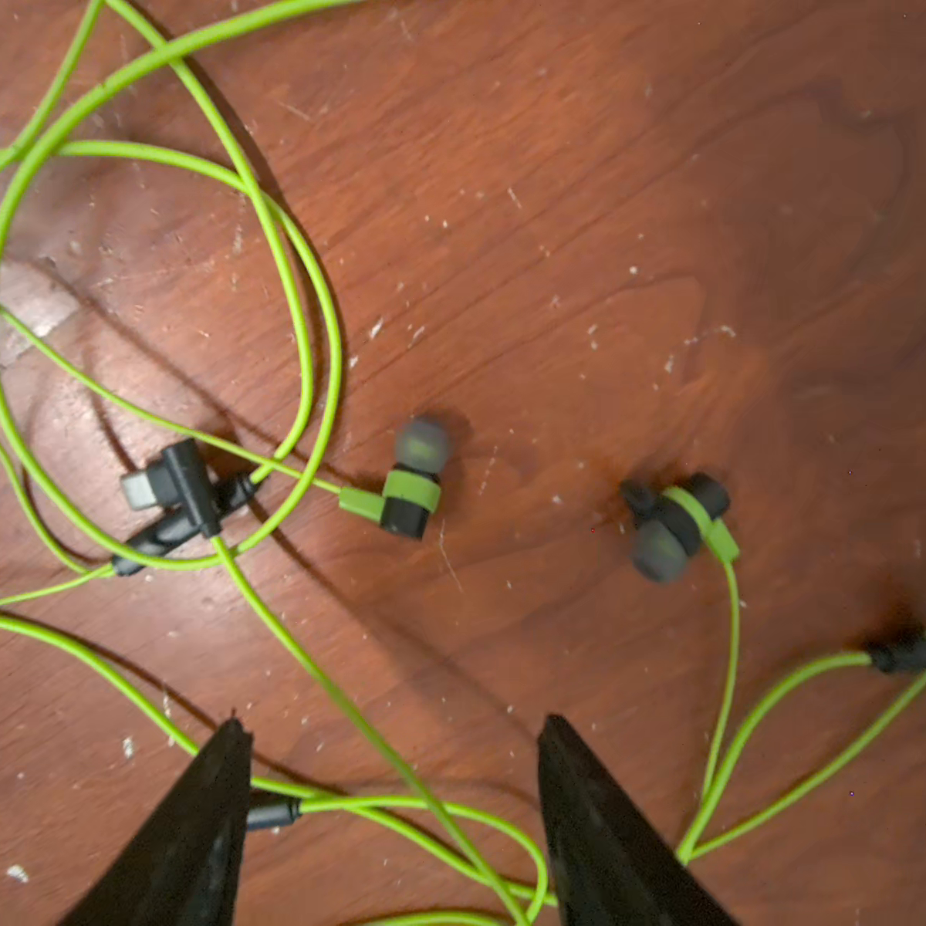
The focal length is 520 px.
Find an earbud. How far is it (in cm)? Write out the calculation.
Location: (677, 518)
Opposite edges: (636, 534), (721, 518)
Size in pixels = √((721 − 636)² + (534 − 518)²) = 86 px
True size ≈ 1.9 cm
Distance from the camera = focal length × true size / size in pixels = 520 × 1.9 / 86 = 11.5 cm
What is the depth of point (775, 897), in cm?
15.3
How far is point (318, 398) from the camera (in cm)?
11.1
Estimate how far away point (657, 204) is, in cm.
10.3
